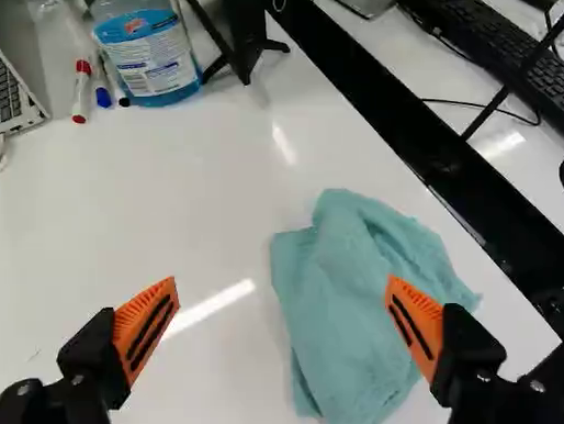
Please identify which of the towel at (359, 315) and the spray bottle at (146, 45) is nearest the camera.
=> The towel
Please report the distance between the lens and the tabletop at (172, 192). Use millimetres.
=> Approximately 329mm
Tell me the distance from the camera to the point at (522, 107). Use millimetres.
=> Approximately 379mm
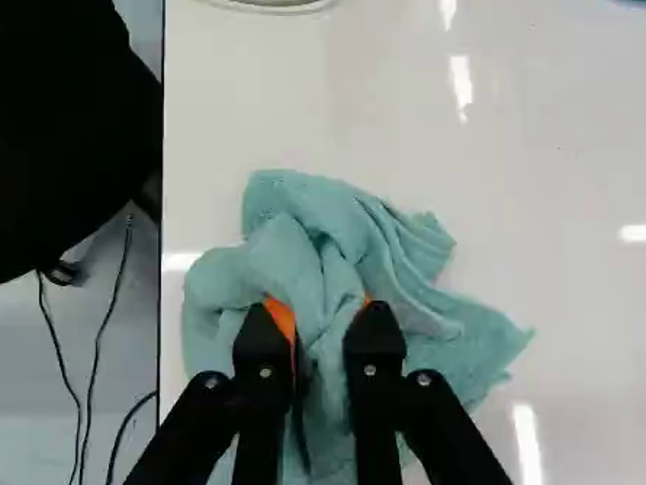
Please identify which of the point at (443, 334) and the point at (73, 427) is nearest the camera.
=> The point at (443, 334)
Please report the distance between the lens and the green towel at (343, 235). Use millimetres.
=> Approximately 148mm
Tell me the distance from the camera to the point at (468, 141). Use millimetres.
=> Approximately 237mm
